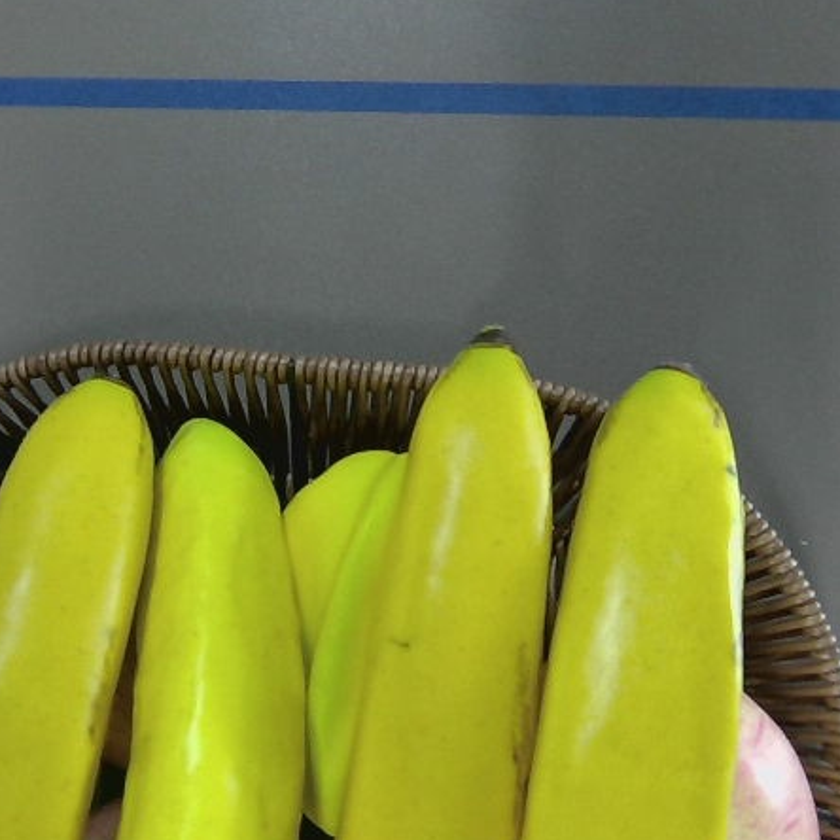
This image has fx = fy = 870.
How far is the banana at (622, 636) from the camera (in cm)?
17.2
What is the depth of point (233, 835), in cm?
18.3
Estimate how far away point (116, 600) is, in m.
0.202
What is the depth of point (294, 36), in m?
0.295
